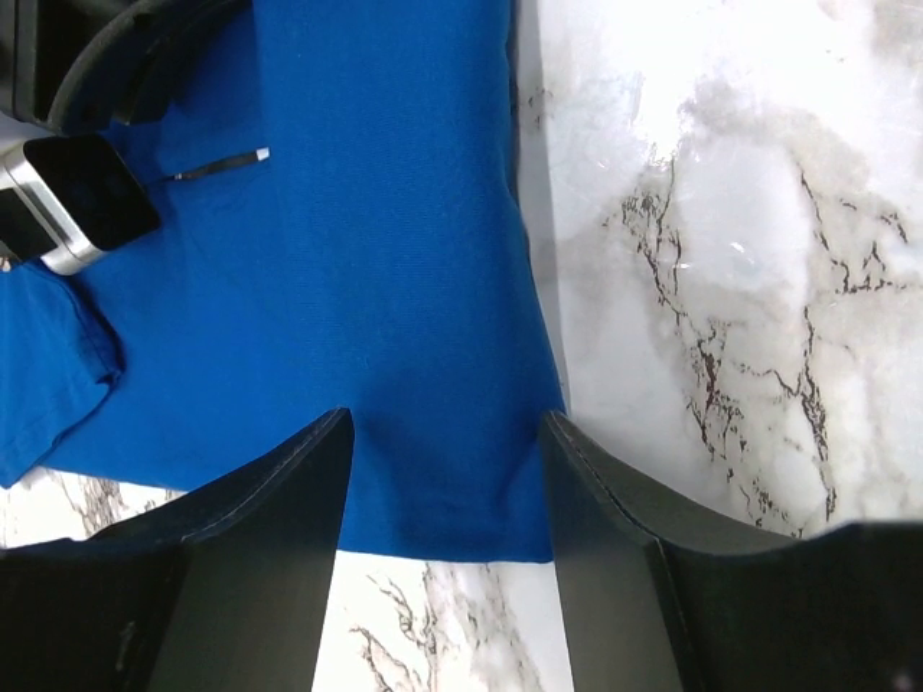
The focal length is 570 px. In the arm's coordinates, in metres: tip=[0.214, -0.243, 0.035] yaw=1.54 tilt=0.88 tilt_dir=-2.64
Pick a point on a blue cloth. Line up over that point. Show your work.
Blue cloth: pixel (351, 273)
Going straight down, the gripper lands at: (446, 421)
Gap right in the image ≈ -0.026 m
Gap up in the image ≈ 0.039 m
Image right, in the arm's axes = (cos(yaw), sin(yaw)) = (cos(1.54), sin(1.54)) = (0.031, 1.000)
Image up, in the arm's axes = (-sin(yaw), cos(yaw)) = (-1.000, 0.031)
Move = gap right × image right + gap up × image up = -0.026 × (0.031, 1.000) + 0.039 × (-1.000, 0.031) = (-0.040, -0.025) m
New position = tip + move = (0.214, -0.243) + (-0.040, -0.025) = (0.174, -0.268) m
Length of the move = √((-0.040)² + (-0.025)²) = 0.047 m
Lined up already (within 0.02 m)? 0.047 ≥ 0.02, so no
